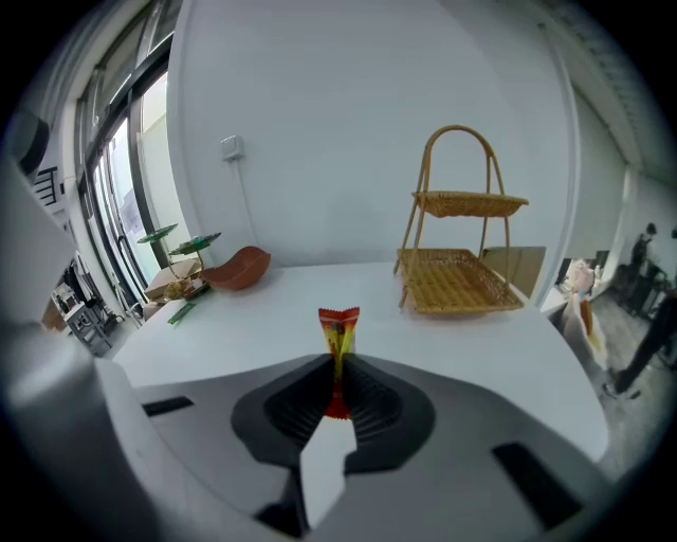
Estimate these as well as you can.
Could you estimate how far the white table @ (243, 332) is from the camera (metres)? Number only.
0.313
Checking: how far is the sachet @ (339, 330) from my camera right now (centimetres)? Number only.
12.3
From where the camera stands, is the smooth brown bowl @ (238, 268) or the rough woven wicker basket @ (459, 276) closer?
rough woven wicker basket
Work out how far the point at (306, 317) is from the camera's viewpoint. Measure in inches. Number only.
13.4
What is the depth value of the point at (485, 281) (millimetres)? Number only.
302
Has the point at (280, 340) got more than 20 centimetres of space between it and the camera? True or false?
true
